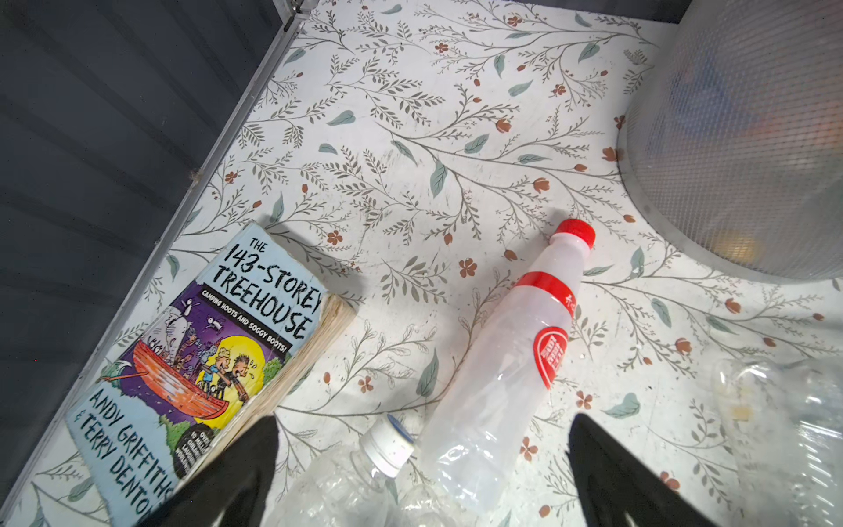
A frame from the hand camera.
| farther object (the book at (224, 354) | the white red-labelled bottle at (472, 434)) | the book |
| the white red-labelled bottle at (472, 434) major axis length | 20.0 cm |
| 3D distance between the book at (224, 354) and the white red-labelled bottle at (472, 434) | 19.2 cm |
